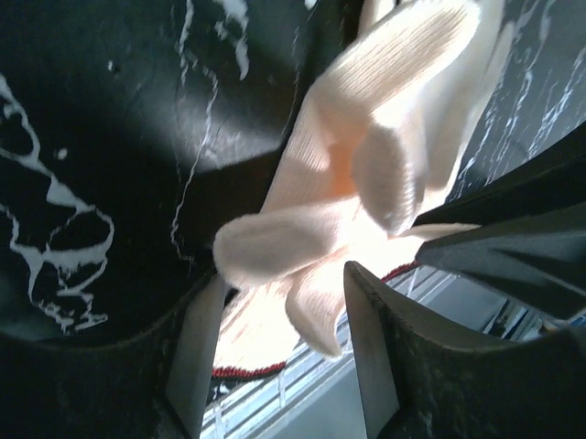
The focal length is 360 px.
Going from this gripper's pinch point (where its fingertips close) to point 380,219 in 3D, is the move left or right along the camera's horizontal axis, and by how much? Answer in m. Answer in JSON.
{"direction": "right", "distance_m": 0.041}

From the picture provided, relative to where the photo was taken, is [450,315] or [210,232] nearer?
[210,232]

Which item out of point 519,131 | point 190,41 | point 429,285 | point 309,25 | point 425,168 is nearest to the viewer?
point 190,41

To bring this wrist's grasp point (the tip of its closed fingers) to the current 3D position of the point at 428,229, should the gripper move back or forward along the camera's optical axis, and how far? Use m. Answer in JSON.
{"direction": "forward", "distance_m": 0.047}

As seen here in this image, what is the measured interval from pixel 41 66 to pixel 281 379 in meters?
0.228

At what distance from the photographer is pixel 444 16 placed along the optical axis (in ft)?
0.423

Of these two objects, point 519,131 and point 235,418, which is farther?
point 519,131

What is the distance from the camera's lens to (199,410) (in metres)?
0.109

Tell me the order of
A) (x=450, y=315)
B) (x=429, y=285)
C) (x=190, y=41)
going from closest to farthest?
(x=190, y=41), (x=429, y=285), (x=450, y=315)

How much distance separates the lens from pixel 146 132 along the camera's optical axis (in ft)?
0.345

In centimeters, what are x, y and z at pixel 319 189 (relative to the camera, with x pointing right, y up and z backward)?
(1.5, 1.5, -15.8)

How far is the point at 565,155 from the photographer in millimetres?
168

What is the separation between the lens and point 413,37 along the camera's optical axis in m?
0.129

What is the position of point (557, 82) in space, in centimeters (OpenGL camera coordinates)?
(25.7, 13.3, -33.6)

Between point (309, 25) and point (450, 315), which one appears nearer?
point (309, 25)

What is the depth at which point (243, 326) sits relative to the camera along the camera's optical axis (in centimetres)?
17.1

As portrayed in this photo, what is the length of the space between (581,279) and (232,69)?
0.604 feet

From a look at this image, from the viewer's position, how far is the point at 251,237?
13.8 centimetres

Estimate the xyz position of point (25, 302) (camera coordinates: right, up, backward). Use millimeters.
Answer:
(-77, -24, -105)

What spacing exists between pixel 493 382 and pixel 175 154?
10.2cm

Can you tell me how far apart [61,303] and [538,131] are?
0.447m

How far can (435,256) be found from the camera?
7.39 inches

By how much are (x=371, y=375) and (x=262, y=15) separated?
4.46 inches

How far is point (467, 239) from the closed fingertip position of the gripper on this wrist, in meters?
0.095

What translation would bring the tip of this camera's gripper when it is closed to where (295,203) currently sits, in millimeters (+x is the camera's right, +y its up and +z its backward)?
(5, 27, -7)

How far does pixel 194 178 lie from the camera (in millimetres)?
124
